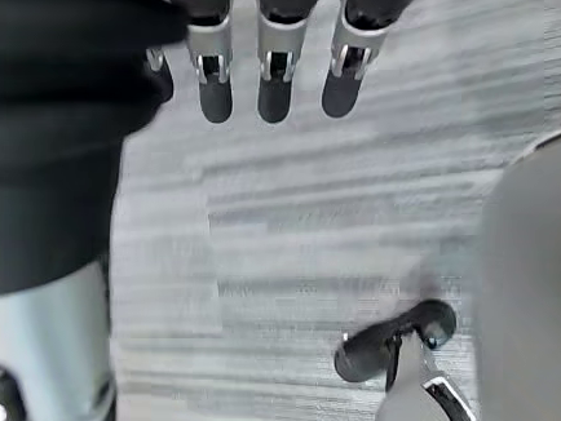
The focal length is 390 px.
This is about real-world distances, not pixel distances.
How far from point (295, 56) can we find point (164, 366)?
80.0cm

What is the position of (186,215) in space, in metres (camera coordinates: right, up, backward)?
(-0.184, -0.009, -0.749)

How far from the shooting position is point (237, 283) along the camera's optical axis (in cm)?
72.9

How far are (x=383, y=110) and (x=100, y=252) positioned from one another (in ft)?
2.044

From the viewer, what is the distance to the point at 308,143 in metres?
0.664

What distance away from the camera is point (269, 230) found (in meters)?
0.697

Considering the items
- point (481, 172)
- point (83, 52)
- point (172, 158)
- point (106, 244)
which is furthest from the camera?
point (172, 158)

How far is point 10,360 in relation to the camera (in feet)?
0.202

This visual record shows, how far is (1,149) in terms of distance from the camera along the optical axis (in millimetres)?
48

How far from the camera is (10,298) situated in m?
0.058

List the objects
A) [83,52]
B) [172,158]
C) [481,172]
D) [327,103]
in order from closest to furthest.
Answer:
[83,52], [327,103], [481,172], [172,158]

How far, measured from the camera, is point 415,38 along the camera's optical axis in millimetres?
620

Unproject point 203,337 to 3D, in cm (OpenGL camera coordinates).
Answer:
(-15.4, -25.4, -76.8)

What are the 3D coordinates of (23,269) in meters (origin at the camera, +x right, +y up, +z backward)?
(-0.040, -0.009, -0.058)

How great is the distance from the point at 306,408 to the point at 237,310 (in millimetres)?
212

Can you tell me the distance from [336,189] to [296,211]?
78 mm

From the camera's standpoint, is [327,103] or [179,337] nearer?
[327,103]

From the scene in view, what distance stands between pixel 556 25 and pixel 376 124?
0.885ft

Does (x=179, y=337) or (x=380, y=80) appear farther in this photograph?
(x=179, y=337)

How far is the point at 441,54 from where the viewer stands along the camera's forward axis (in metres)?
0.615

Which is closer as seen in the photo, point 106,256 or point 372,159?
point 106,256

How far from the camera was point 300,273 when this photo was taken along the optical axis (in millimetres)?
687

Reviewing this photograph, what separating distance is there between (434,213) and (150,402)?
70.0cm
